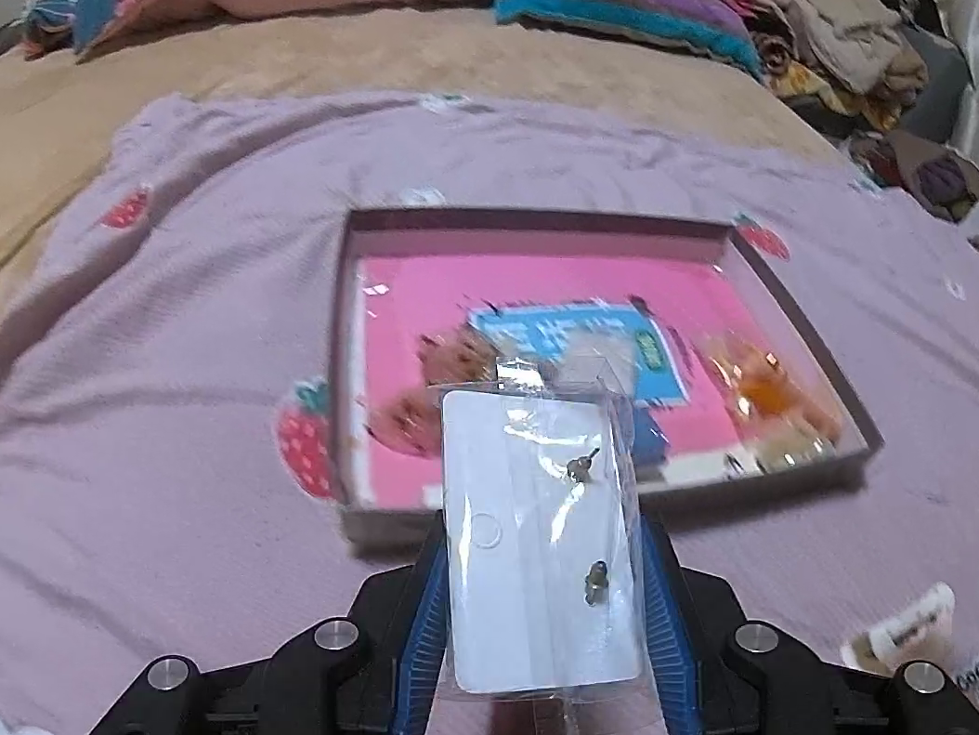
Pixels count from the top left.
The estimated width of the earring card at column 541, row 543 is 3.9 cm.
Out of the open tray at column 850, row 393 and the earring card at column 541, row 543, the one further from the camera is the open tray.
